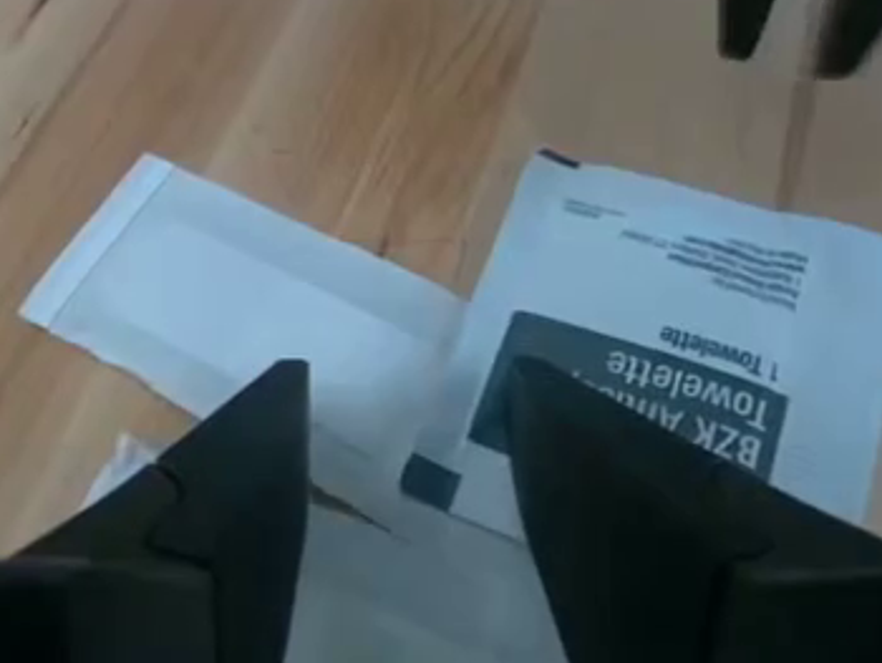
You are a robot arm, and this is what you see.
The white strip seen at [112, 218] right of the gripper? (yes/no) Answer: no
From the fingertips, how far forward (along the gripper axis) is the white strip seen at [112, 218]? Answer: 3.4 cm
